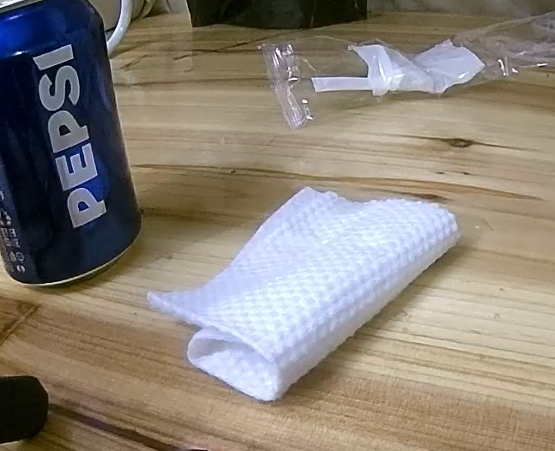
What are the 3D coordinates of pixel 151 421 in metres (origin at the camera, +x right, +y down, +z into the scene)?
(-0.039, 0.056, 0.181)

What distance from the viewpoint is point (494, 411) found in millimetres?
165

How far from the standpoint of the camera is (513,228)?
0.247m

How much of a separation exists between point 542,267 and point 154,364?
144 mm

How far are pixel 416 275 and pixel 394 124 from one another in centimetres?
16.1

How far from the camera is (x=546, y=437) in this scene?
15.4 centimetres

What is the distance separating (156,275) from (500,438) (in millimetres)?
147

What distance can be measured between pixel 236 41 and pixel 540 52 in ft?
0.944

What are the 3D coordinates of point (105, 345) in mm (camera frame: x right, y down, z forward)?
(-61, 40, 215)

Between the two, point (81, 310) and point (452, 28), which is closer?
point (81, 310)

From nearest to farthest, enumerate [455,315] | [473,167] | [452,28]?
[455,315] → [473,167] → [452,28]

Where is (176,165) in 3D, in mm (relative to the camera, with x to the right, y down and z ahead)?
(-56, -33, 344)

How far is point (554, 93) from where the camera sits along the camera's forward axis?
39.0 cm

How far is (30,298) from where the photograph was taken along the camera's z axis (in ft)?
0.820

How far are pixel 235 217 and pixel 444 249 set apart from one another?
0.324ft

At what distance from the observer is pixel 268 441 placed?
0.553 feet

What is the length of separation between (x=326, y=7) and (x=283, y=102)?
273 millimetres

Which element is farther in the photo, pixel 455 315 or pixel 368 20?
pixel 368 20

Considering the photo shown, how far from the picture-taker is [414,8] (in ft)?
2.078

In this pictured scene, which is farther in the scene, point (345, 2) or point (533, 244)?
point (345, 2)

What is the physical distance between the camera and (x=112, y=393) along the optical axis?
0.194 m

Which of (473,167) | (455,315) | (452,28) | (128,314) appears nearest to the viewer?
(455,315)

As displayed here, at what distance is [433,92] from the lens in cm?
39.0
